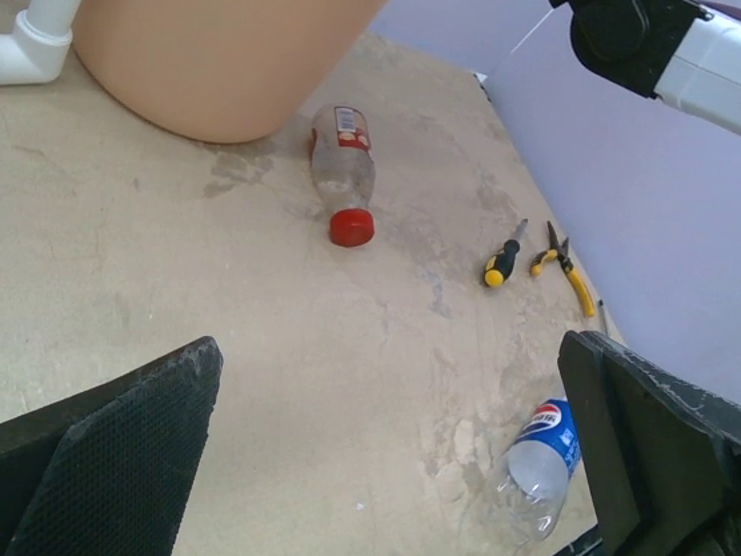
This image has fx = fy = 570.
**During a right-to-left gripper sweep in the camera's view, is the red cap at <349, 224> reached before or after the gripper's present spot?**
after

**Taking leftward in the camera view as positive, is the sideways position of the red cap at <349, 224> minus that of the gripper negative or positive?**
positive

